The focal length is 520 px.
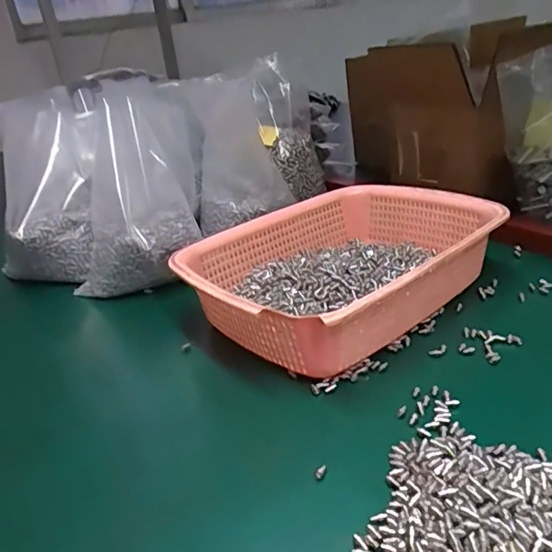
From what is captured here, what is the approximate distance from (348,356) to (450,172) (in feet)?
1.285

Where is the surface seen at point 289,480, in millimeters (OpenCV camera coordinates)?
(18, 276, 701)

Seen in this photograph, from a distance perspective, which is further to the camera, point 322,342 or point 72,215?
point 72,215

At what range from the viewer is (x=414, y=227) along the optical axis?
585 millimetres

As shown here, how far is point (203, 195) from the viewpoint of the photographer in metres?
0.664

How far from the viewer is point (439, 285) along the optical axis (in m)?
0.454

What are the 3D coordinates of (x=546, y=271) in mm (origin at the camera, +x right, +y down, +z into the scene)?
(275, -4, 526)

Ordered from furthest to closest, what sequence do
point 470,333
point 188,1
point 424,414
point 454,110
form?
1. point 188,1
2. point 454,110
3. point 470,333
4. point 424,414

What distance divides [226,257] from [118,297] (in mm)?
157

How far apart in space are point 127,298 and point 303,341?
0.966ft

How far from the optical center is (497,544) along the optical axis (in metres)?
0.259

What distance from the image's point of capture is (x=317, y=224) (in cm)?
61.1

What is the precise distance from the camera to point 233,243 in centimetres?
53.4

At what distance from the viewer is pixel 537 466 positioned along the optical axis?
0.305m

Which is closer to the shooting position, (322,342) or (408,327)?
(322,342)

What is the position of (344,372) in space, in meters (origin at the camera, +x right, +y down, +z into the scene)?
(0.055, 0.077, 0.413)

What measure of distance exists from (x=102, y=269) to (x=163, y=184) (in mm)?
132

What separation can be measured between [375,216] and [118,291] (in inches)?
12.24

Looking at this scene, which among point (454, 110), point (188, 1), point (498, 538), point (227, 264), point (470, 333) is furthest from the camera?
point (188, 1)

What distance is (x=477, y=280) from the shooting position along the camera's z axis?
51.0 centimetres

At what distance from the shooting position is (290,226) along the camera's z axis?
0.585 m

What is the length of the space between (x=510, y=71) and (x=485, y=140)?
0.289 ft

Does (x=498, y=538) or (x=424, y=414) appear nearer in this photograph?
(x=498, y=538)
